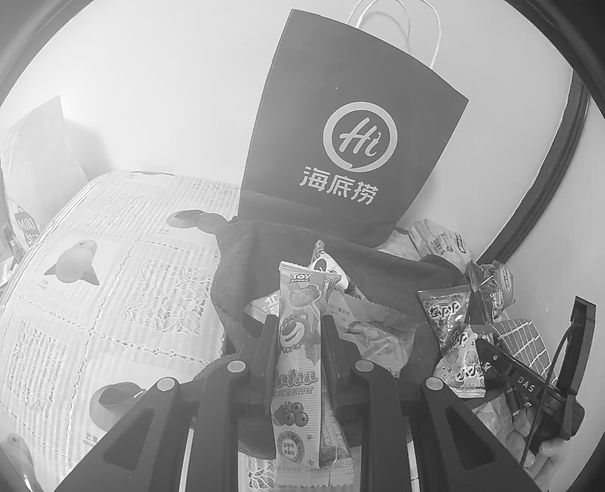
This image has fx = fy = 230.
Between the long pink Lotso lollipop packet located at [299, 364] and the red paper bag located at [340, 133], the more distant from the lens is the red paper bag.
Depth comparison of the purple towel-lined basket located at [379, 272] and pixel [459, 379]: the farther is the purple towel-lined basket located at [379, 272].
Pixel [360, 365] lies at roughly seventy-seven millimetres from the camera.
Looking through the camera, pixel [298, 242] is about two hundred fifty-nine millimetres away.
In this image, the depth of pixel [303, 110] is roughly one hundred ninety-six millimetres.
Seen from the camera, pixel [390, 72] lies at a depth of one hundred sixty-one millimetres.
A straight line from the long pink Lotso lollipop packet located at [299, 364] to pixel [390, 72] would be two hundred fifty-nine millimetres long.
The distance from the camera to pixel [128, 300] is one hundred sixty-nine millimetres.
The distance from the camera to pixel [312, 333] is one hundred two millimetres.
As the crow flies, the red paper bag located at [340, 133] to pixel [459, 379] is two hundred eighty-six millimetres.
